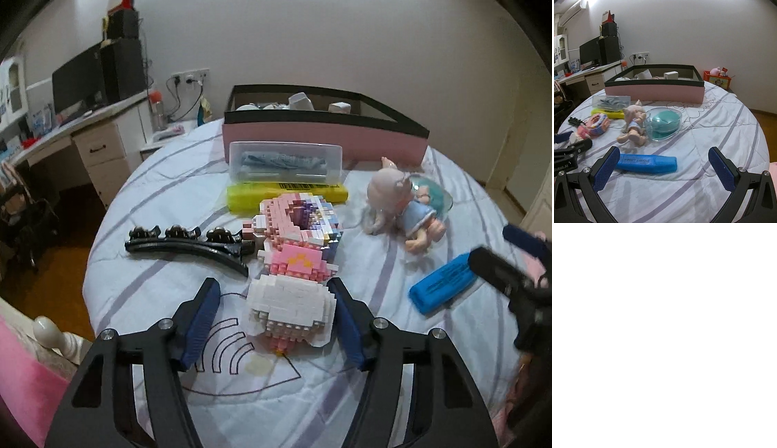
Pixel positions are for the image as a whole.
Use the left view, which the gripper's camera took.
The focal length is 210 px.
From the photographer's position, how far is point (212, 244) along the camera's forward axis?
128mm

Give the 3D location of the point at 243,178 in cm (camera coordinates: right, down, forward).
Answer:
(-2.2, -4.0, 16.9)

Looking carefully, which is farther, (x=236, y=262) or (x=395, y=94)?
(x=395, y=94)

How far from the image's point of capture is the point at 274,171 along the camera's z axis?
0.168 m

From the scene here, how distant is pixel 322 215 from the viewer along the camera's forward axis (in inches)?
5.26

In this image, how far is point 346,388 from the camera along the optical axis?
7.5 centimetres

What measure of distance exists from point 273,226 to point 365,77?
1552 millimetres

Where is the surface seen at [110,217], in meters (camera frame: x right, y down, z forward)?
(-0.150, -0.009, 0.158)

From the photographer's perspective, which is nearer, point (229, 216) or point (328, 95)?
point (229, 216)

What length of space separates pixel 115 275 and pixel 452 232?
0.295 metres

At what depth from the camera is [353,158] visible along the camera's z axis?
0.241 m

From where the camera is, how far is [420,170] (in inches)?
9.48

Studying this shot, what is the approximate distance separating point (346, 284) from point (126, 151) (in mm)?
1087

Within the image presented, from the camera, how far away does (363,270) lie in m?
0.126

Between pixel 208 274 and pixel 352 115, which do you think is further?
pixel 352 115

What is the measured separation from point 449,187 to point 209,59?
1.359 metres

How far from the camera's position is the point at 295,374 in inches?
3.24
